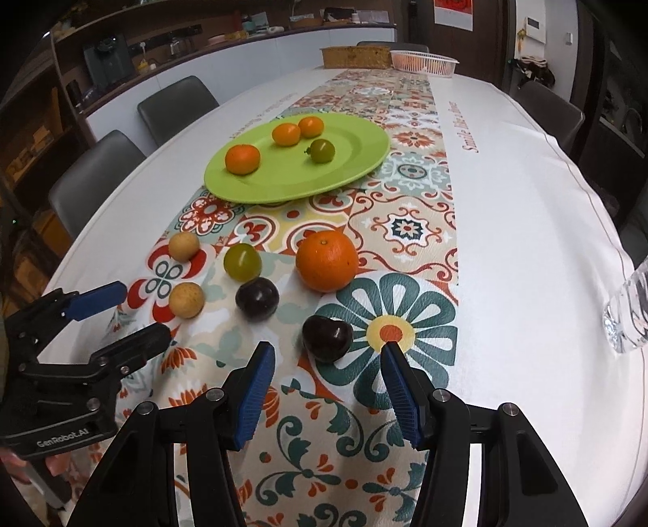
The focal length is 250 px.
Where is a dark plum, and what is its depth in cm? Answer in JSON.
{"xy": [257, 299], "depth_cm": 14.8}
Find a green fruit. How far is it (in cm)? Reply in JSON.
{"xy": [242, 262], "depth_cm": 16.6}
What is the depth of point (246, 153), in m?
0.238
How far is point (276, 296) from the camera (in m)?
0.154
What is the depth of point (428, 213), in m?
0.200
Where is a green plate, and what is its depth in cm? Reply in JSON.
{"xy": [365, 150], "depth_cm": 24.6}
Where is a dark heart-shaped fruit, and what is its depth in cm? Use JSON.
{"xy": [327, 339], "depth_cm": 12.9}
